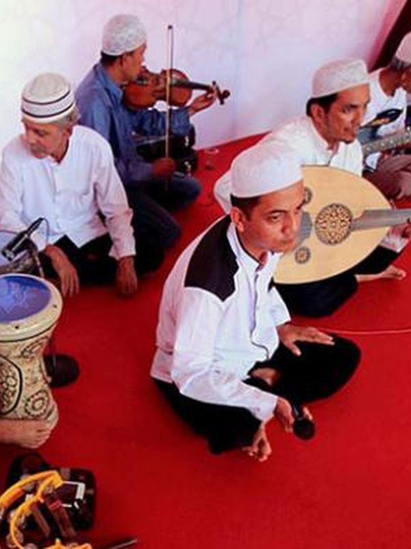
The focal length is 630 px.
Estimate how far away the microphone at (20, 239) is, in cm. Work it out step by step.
Edges: (4, 257), (44, 218)
Real size across the view ≈ 21.8 cm
Apparent size = √((44 − 4)² + (257 − 218)²) = 56 px
Depth = focal length × real size / apparent size = 630 × 21.8 / 56 = 245.2 cm
